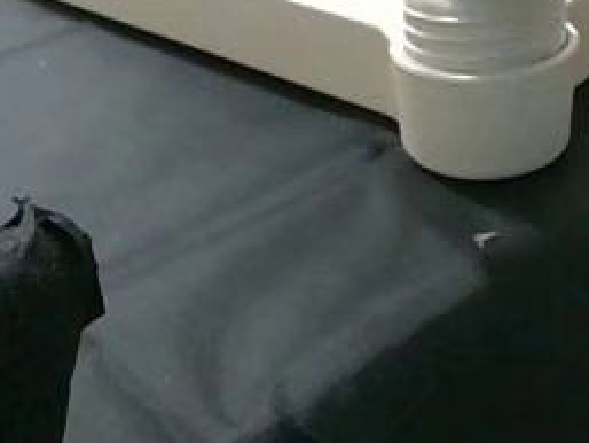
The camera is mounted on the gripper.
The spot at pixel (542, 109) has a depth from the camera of 27.7 cm.
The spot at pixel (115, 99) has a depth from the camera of 38.3 cm.
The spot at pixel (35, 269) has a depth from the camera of 8.9 cm.
